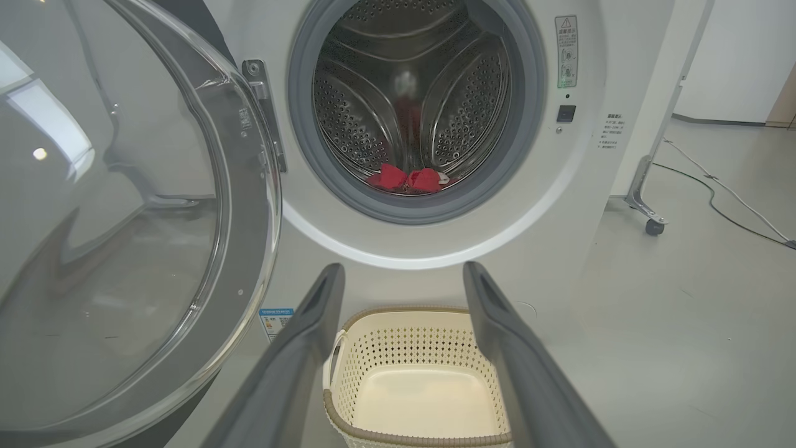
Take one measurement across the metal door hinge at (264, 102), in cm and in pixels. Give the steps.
Actual size ≈ 13.1 cm
Edges: (250, 59), (287, 169)
Size in the image = √((287 − 250)² + (169 − 59)²) = 116 px
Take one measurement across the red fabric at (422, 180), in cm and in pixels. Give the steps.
Actual size ≈ 5.1 cm
Edges: (407, 180), (439, 180)
Size in the image = 439 − 407 = 32 px
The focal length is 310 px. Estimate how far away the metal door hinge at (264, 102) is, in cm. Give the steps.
Distance = focal length × actual size / size in the image = 310 × 13.1 / 116 = 35.0 cm
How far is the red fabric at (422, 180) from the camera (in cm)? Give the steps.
Distance = focal length × actual size / size in the image = 310 × 5.1 / 32 = 49.4 cm
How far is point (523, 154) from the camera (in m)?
0.399
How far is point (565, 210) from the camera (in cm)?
42.5
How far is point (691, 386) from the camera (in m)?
0.513
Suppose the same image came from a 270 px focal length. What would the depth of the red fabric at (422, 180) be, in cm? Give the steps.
Distance = focal length × actual size / size in the image = 270 × 5.1 / 32 = 43.0 cm
